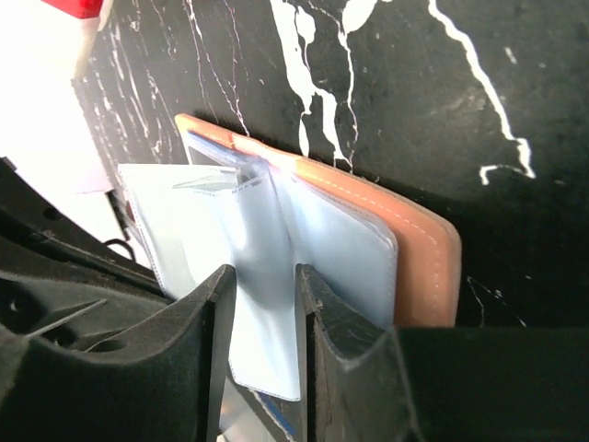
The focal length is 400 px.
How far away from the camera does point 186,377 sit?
8.7cm

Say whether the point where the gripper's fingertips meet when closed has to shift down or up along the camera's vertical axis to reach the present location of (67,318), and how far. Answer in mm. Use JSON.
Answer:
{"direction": "down", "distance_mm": 28}

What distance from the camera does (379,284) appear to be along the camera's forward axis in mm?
103

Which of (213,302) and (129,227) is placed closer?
(213,302)

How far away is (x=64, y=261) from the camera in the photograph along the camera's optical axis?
19.1 cm

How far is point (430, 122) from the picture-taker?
8.1 centimetres

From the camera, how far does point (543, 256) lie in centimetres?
7.2

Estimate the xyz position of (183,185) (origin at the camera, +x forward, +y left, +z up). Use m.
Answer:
(0.141, 0.039, 0.013)

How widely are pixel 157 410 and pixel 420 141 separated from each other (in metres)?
0.072

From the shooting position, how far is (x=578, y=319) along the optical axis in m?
0.071

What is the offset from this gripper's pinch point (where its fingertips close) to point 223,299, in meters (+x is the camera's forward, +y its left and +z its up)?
(-0.025, 0.011, -0.005)

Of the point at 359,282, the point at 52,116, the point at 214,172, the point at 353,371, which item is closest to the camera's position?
the point at 353,371

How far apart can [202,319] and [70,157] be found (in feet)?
2.043

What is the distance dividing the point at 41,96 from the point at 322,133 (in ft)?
2.010

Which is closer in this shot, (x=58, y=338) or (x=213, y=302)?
(x=213, y=302)

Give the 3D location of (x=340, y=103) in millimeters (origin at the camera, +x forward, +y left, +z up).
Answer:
(101, -11, 30)

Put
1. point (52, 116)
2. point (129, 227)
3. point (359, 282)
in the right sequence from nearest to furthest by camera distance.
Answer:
point (359, 282)
point (52, 116)
point (129, 227)

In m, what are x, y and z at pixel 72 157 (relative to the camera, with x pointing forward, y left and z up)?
(0.617, 0.350, 0.101)

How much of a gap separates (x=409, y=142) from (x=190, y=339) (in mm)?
66

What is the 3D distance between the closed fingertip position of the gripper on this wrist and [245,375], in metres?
0.050

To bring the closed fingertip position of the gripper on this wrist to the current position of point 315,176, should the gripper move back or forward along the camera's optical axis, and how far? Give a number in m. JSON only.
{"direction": "back", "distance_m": 0.034}

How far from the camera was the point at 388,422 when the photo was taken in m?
0.044

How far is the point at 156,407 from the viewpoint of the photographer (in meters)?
0.067

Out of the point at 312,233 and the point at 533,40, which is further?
the point at 312,233

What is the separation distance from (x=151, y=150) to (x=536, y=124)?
0.912 feet

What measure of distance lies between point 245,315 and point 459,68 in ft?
0.369

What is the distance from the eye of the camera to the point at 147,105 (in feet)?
0.837
